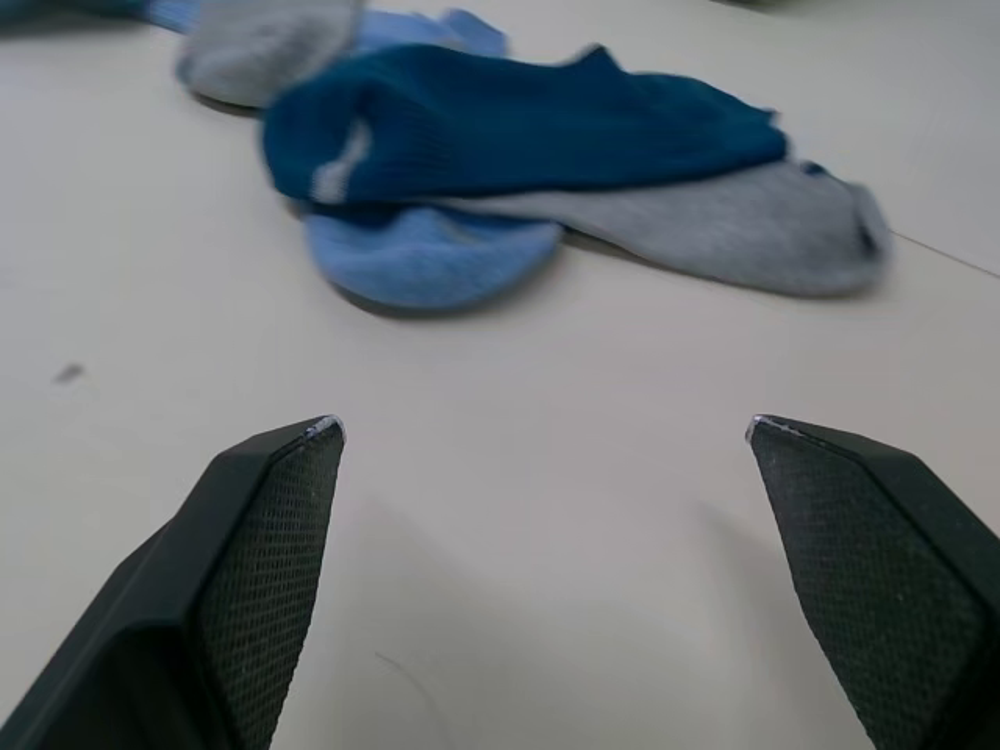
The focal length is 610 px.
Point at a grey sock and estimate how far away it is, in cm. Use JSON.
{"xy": [247, 47], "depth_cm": 24.6}
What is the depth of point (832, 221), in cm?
20.3
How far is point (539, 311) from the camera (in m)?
0.177
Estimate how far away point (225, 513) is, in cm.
6.5
